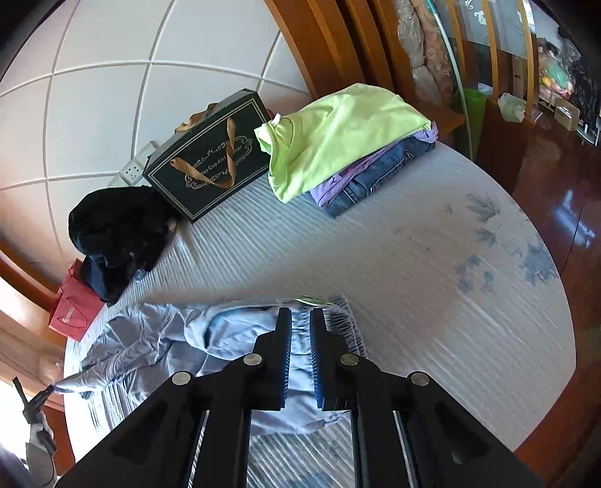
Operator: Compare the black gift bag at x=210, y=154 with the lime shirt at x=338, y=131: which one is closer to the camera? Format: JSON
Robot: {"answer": "lime shirt"}
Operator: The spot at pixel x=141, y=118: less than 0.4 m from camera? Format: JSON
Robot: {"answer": false}
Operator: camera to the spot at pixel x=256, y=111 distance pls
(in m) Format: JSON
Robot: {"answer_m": 0.378}
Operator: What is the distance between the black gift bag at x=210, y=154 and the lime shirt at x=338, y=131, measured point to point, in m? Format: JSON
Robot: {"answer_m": 0.249}
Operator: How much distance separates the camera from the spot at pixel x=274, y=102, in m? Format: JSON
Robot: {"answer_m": 0.734}
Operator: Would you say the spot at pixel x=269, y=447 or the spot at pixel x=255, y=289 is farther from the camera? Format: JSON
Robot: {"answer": "spot at pixel x=255, y=289"}
